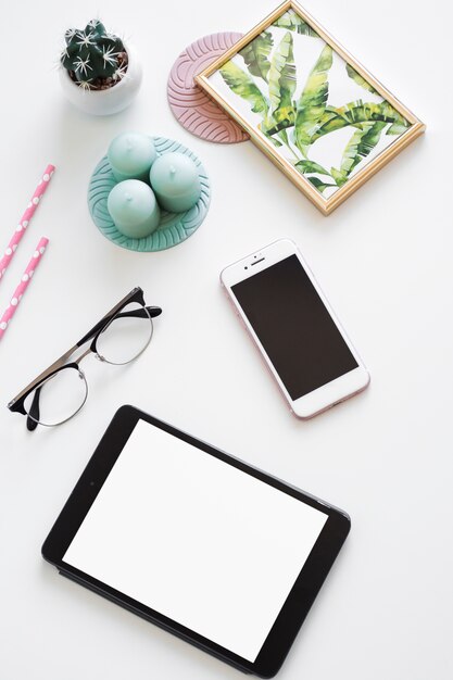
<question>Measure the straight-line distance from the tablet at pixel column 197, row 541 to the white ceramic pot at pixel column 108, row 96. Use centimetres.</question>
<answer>Somewhere around 34.5 cm.</answer>
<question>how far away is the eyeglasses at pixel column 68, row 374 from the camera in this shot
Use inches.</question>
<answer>The depth is 35.4 in.</answer>
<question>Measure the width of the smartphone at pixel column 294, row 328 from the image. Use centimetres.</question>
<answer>The smartphone at pixel column 294, row 328: about 6.4 cm.</answer>
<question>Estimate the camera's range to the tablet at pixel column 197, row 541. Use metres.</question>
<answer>The camera is 0.881 m from the tablet at pixel column 197, row 541.</answer>
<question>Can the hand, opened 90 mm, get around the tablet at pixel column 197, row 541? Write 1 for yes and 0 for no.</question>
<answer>0</answer>
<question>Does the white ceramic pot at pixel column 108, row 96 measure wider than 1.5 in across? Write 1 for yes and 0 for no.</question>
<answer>1</answer>
